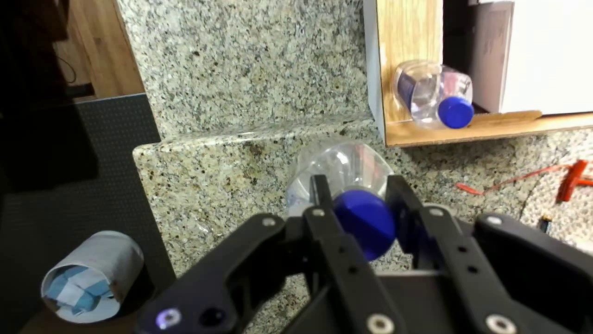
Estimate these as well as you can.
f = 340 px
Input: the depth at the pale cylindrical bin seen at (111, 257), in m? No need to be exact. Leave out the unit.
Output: 1.65
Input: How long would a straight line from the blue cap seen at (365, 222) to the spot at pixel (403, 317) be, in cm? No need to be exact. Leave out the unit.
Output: 7
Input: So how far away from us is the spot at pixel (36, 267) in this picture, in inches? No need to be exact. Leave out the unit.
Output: 77
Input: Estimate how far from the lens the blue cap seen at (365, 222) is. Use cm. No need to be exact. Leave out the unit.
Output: 15
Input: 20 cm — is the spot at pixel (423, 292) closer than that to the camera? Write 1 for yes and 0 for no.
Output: 1
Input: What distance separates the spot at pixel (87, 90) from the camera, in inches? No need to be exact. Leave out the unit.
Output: 61
